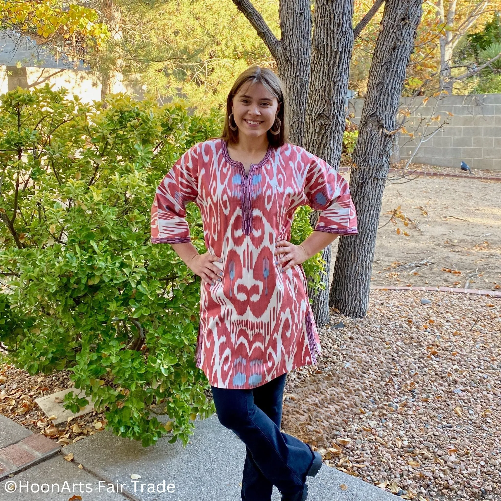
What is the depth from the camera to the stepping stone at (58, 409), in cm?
335.9
